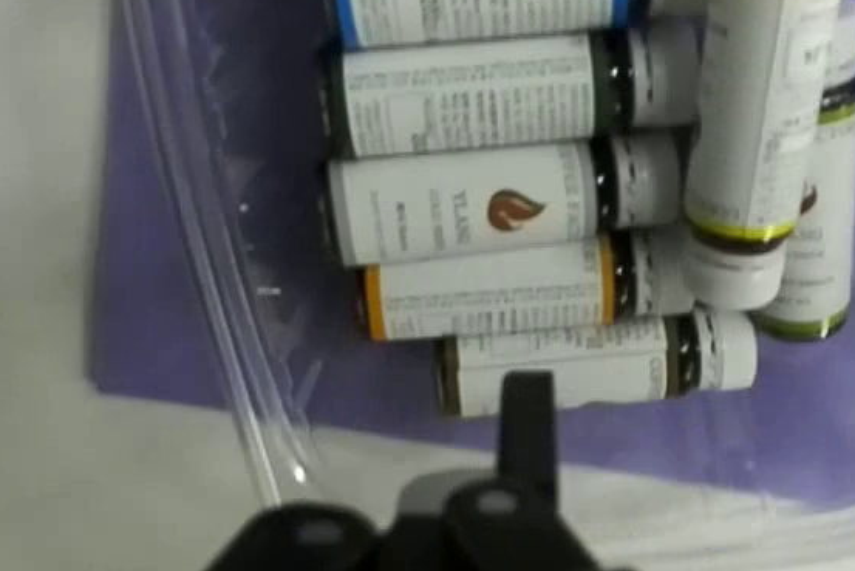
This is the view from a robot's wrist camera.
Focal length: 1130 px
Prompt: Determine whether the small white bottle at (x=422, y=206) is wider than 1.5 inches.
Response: nope

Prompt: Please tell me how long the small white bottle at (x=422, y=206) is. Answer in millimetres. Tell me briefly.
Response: The longest visible dimension of the small white bottle at (x=422, y=206) is 76 millimetres.

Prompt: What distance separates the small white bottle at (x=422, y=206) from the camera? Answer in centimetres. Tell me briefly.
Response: In camera coordinates, the small white bottle at (x=422, y=206) has a depth of 23.9 centimetres.

